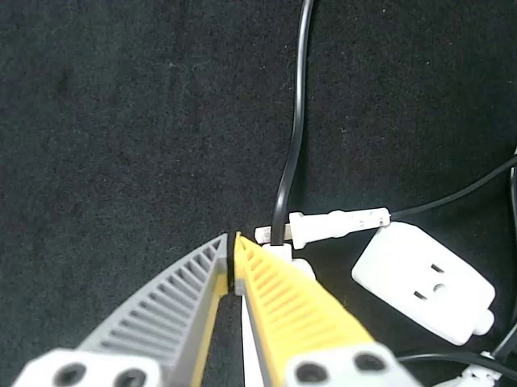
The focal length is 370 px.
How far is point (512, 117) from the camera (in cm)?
16.1
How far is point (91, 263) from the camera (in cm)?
16.1
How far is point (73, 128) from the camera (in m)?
0.166
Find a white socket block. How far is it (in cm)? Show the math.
Position in the image: (405, 266)
Edges: (370, 243), (491, 324)
Size in pixels = sqrt((491 - 370)**2 + (324 - 243)**2) = 146 px
Actual size ~ 5.7 cm
Distance = focal length * actual size / size in pixels = 370 * 5.7 / 146 = 14.4 cm
